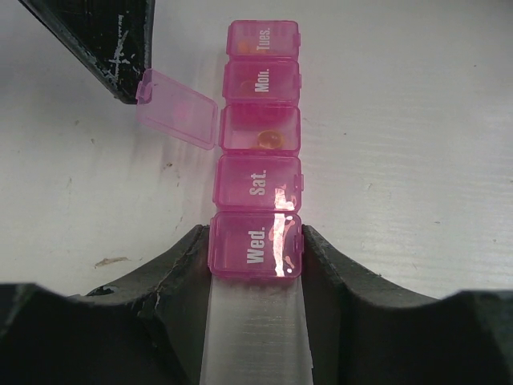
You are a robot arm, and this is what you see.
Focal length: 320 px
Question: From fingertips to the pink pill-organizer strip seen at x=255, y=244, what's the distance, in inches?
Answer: 0.7

